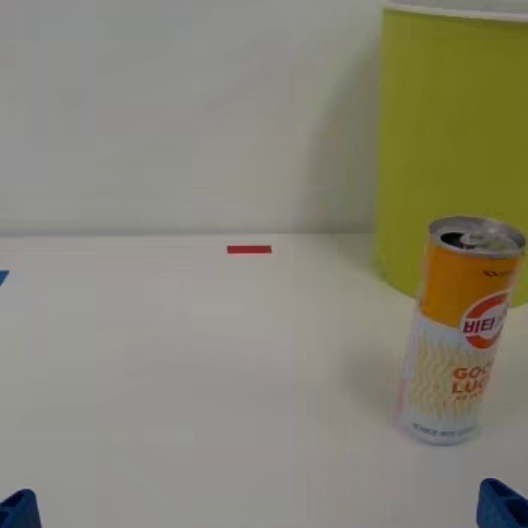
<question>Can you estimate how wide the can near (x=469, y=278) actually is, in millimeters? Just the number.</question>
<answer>47</answer>
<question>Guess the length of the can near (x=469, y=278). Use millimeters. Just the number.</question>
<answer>138</answer>
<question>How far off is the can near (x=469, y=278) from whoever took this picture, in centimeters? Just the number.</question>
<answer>30.7</answer>
